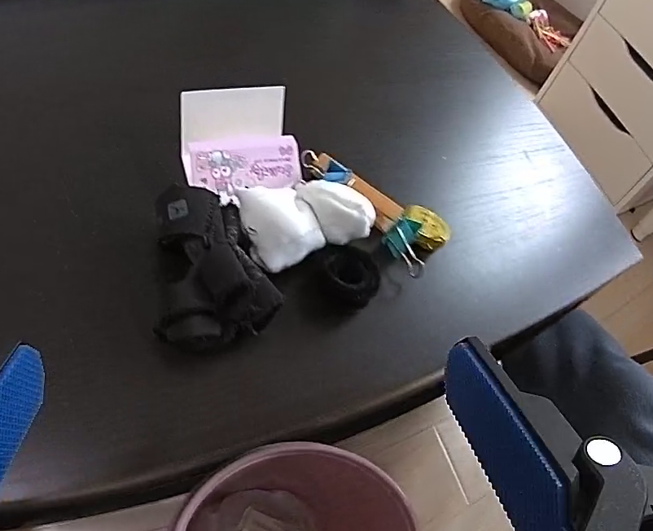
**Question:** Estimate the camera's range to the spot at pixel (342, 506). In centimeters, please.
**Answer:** About 47.5 centimeters from the camera.

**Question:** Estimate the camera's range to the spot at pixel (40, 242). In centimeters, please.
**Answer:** About 22.8 centimeters from the camera.

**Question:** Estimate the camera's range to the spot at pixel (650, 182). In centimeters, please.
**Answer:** About 95.4 centimeters from the camera.

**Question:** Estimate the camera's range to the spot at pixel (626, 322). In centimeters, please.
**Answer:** About 91.2 centimeters from the camera.

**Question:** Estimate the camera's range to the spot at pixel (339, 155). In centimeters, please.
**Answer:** About 32.2 centimeters from the camera.

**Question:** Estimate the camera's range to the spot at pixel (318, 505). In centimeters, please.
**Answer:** About 51.5 centimeters from the camera.

